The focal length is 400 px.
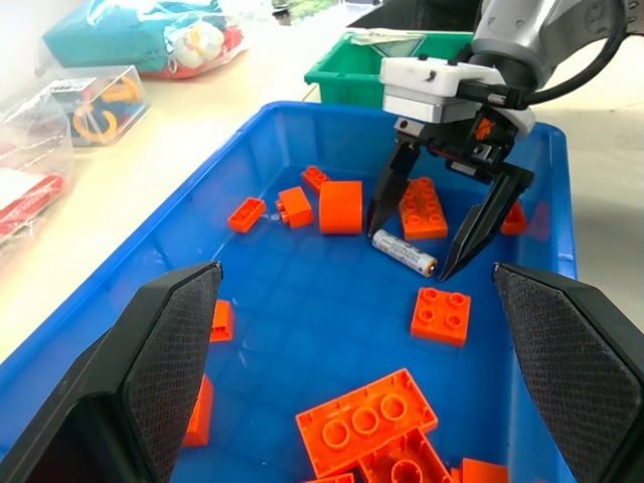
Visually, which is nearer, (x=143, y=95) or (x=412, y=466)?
(x=412, y=466)

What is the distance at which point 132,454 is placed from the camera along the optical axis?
2.39 inches

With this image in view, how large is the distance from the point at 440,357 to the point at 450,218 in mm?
116

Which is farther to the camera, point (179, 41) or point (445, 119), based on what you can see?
point (179, 41)

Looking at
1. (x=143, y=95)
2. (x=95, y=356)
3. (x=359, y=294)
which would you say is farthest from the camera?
(x=143, y=95)

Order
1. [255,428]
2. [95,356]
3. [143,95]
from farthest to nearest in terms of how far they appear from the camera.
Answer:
[143,95], [255,428], [95,356]

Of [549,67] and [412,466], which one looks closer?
[412,466]

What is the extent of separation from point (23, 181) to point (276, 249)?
0.844 feet

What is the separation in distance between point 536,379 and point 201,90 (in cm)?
57.3

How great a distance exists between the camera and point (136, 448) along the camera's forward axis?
0.200 feet

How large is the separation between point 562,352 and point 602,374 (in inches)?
0.40

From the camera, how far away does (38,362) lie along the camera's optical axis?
181 mm

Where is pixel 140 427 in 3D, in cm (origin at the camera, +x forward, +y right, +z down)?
(6.0, -2.7, 2.8)

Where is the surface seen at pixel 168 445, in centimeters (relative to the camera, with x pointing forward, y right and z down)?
(6.8, -2.6, 3.4)

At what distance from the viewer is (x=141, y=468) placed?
62mm

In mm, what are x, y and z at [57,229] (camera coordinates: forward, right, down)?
(357, -238, -16)

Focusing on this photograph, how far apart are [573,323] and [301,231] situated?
0.237 meters

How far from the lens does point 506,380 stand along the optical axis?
7.90 inches

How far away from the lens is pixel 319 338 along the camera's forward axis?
0.234 meters

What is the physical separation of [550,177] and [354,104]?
17.1 cm

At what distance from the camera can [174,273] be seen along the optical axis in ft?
0.295

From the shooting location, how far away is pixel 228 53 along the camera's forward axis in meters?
0.604

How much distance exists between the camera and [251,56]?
62.3 cm
